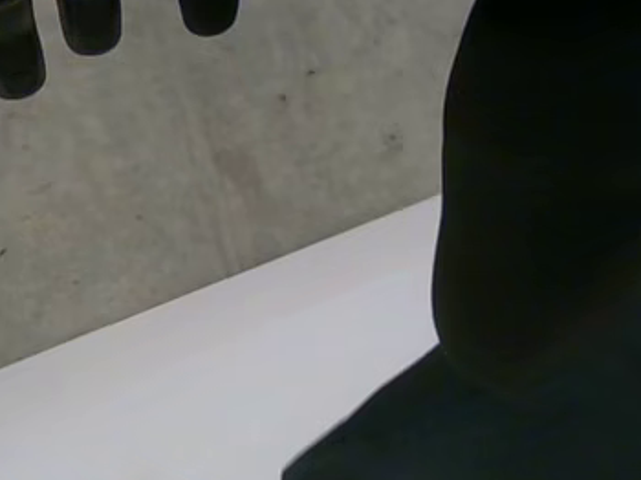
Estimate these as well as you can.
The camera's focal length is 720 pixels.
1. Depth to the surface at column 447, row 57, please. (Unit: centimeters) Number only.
82.7
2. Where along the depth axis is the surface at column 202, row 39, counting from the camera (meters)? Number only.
0.695
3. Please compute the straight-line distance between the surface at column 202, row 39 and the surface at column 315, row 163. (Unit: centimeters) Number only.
17.1
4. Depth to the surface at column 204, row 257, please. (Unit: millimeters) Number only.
718
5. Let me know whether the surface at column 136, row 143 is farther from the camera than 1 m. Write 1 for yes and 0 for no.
0
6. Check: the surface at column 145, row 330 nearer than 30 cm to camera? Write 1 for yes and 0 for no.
0
